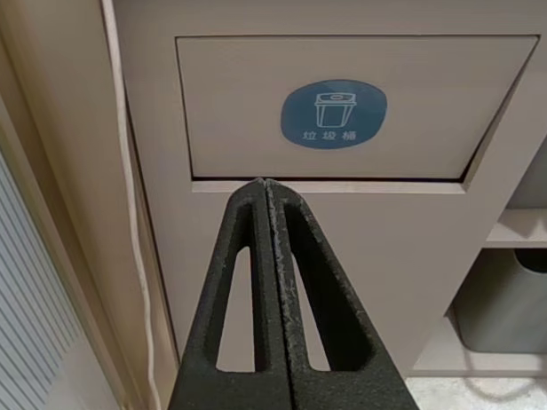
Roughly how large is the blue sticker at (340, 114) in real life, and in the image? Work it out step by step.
Actual span: about 10.0 cm
Edges: (281, 114), (384, 114)
Span in pixels = 384 - 281 = 103 px
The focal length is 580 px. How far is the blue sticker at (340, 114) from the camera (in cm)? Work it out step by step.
Depth = focal length * actual span / span in pixels = 580 * 10.0 / 103 = 56.3 cm
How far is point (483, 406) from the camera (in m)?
1.06
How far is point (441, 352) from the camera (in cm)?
108.3
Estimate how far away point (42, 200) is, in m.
0.51
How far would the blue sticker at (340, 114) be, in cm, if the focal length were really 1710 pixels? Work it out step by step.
Depth = focal length * actual span / span in pixels = 1710 * 10.0 / 103 = 166.0 cm
